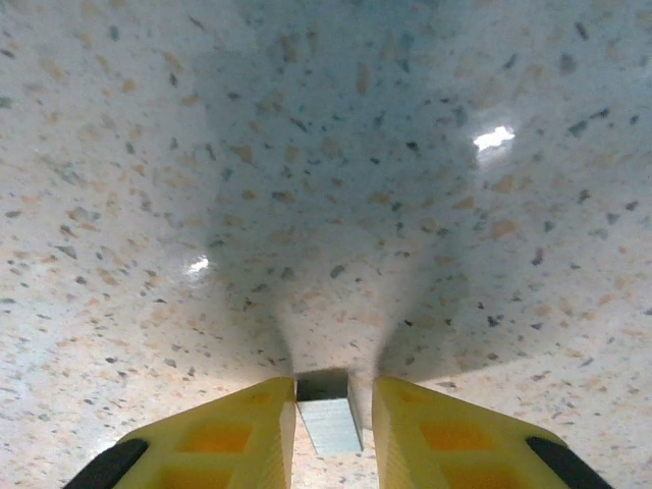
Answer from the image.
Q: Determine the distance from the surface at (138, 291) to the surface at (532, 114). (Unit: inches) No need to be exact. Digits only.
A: 3
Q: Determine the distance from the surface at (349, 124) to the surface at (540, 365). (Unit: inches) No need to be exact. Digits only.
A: 3
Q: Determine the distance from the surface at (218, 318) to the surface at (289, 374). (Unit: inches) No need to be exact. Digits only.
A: 1
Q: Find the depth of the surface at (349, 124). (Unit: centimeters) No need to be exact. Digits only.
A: 6
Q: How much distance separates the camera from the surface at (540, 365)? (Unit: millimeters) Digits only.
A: 90
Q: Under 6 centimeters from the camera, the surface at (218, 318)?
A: no
